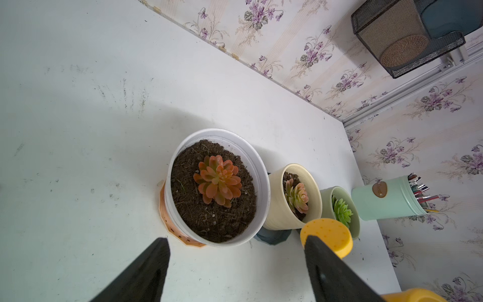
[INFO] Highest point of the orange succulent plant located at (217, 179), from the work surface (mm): 118
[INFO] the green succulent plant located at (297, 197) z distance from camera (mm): 297
